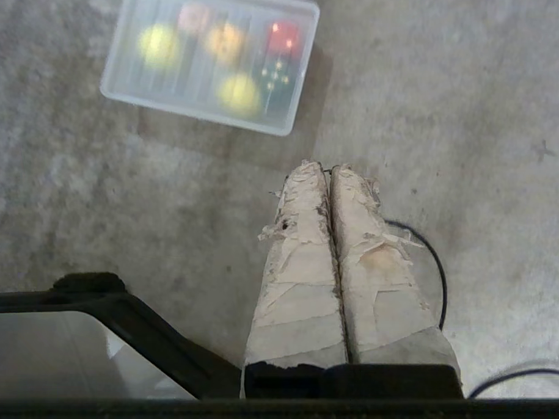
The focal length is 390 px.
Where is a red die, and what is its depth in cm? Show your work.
Position in the image: (284, 45)
Endpoints: (283, 55), (287, 21)
Size in pixels = √((287 - 283)² + (55 - 21)²) = 34 px
Physical size ≈ 4.6 cm
Distance = focal length · physical size / size in pixels = 390 · 4.6 / 34 = 52.8 cm
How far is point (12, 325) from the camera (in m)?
0.349
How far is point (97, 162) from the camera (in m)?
0.606
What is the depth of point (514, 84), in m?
0.558
